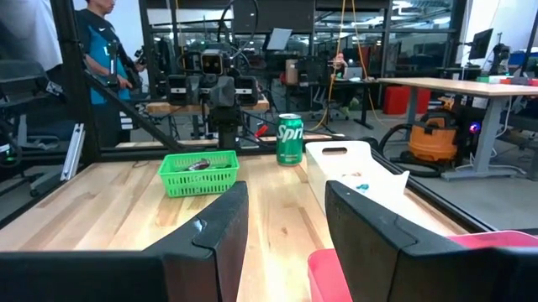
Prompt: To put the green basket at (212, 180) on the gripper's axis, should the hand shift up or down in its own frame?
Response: down

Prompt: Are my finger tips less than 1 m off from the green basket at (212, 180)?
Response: yes

